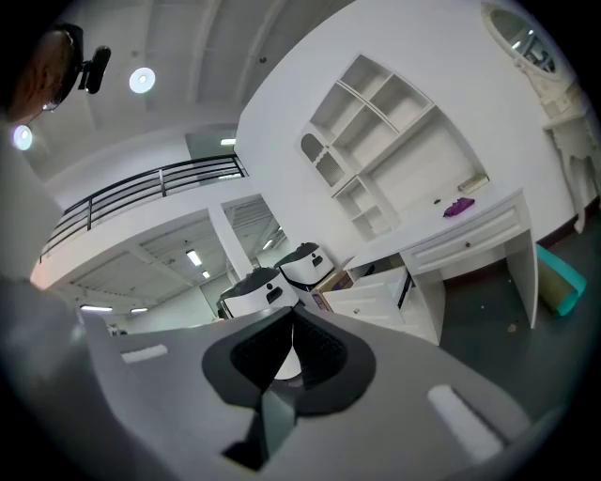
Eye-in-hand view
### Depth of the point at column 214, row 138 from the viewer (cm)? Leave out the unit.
326.4

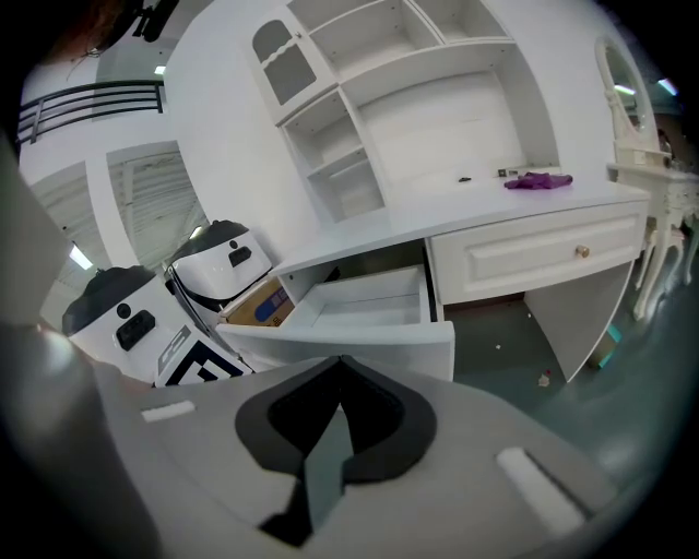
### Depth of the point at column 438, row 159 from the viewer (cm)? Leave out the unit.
57.5

